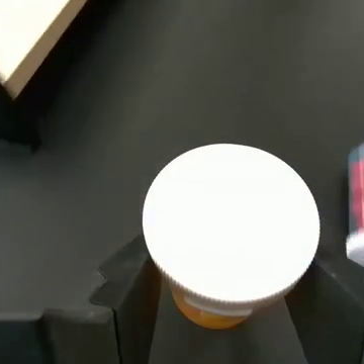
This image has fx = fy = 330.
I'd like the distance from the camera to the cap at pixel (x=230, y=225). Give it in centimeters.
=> Approximately 8.1 cm.
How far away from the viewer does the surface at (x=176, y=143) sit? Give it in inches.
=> About 8.2 in from the camera.
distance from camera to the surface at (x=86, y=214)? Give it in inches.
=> Around 7.3 in.
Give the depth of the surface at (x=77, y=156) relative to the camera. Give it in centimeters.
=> It's about 20.9 cm away.
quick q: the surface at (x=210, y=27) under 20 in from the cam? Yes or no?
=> Yes.
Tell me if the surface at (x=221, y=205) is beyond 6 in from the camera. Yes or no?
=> No.
